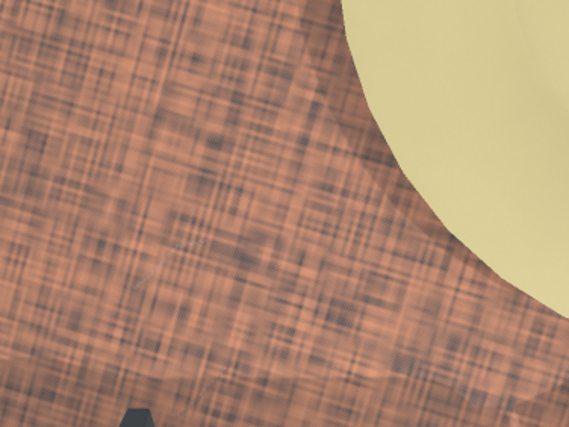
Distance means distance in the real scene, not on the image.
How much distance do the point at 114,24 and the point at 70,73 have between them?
0.015 m

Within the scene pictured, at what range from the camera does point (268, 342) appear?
151 millimetres

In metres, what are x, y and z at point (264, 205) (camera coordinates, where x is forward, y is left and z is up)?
(0.152, 0.005, 0.002)

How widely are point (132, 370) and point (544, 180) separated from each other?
10.3 cm

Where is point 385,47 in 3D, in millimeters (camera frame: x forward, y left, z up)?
(136, -21, 34)

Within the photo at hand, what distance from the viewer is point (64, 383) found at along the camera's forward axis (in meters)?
0.158

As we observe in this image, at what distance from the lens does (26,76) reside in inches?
6.36

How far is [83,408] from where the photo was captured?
0.157 m

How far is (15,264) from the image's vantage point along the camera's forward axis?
160mm

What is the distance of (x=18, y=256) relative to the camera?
160 millimetres

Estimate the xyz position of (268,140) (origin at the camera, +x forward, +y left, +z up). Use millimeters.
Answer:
(153, 3, 17)

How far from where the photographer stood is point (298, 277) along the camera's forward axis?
0.150 m

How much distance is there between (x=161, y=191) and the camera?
6.13 inches

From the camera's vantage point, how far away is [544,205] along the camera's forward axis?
13.2cm
